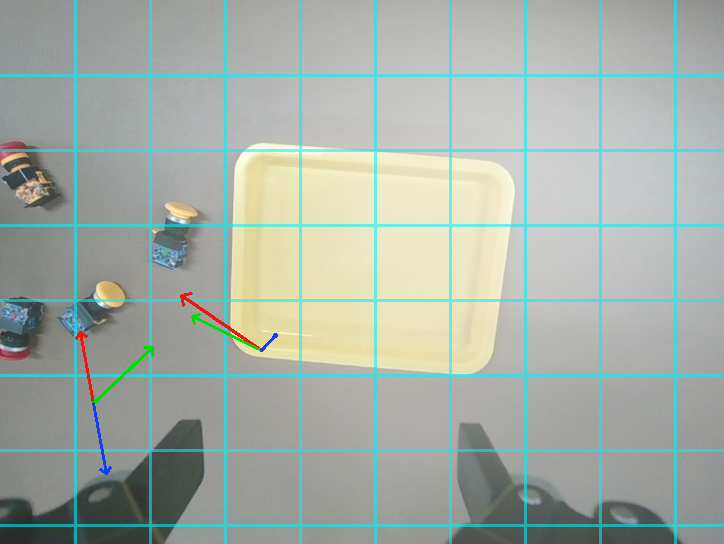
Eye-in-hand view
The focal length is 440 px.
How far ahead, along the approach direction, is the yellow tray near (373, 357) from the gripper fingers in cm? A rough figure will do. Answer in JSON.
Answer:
{"estimate_cm": 39}
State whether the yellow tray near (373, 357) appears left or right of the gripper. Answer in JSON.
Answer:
{"estimate": "right"}
